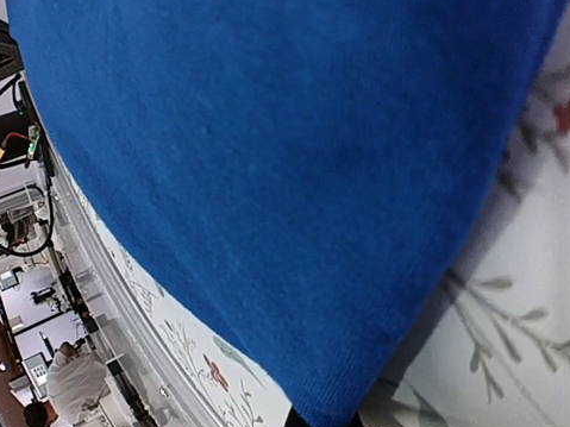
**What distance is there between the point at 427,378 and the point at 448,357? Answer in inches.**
0.3 in

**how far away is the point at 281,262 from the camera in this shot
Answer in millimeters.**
79 mm

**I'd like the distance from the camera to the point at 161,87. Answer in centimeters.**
9.1 cm

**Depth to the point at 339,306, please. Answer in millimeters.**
70 mm

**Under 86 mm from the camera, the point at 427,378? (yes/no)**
yes

